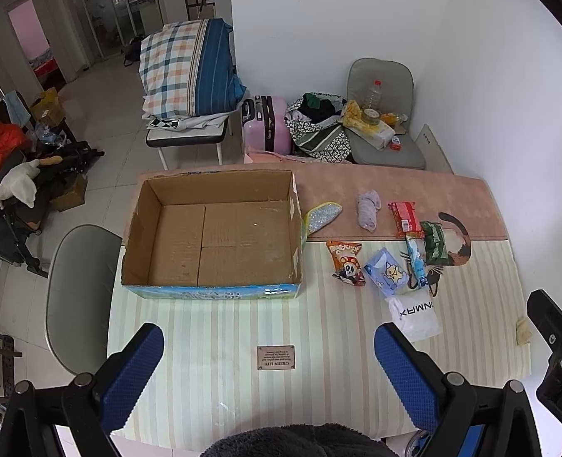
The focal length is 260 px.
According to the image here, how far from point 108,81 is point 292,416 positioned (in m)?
3.985

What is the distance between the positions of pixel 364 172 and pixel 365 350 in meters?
0.484

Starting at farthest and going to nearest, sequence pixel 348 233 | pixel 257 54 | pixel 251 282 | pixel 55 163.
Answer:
1. pixel 55 163
2. pixel 257 54
3. pixel 348 233
4. pixel 251 282

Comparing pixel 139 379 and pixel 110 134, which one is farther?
pixel 110 134

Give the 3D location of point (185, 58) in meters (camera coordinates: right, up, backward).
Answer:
(-0.464, 0.876, -1.023)

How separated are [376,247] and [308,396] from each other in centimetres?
38.2

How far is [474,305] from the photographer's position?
1.773 feet

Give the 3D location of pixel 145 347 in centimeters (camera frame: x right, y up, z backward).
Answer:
(-5.6, -4.9, -8.7)

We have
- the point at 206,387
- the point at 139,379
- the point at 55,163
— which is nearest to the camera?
the point at 139,379

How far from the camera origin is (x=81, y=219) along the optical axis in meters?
1.432

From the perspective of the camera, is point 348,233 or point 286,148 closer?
point 348,233

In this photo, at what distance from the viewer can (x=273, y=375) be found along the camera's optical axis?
1.481ft

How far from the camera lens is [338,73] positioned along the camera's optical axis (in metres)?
1.186

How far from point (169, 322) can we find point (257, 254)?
248 mm

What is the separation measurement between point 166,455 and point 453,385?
1.292m

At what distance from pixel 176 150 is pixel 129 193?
47.6cm

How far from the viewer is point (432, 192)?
707mm

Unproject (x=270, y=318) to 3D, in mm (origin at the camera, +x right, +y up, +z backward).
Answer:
(-21, -185, -507)

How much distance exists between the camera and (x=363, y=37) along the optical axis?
981mm

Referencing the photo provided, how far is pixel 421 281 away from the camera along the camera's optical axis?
0.549 meters

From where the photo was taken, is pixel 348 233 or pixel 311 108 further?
pixel 311 108

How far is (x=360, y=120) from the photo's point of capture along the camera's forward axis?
1.188 metres

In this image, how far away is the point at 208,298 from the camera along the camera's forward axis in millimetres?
498
